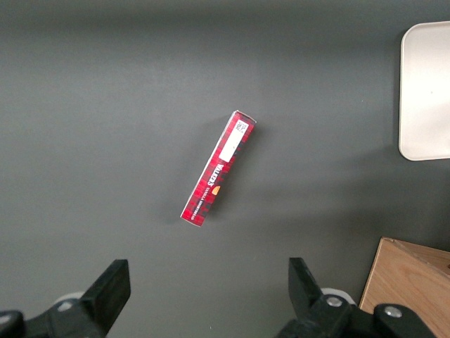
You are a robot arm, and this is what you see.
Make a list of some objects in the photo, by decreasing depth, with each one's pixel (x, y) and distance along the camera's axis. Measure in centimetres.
- white plastic tray: [425, 120]; 54.8 cm
- red plaid box: [239, 127]; 46.0 cm

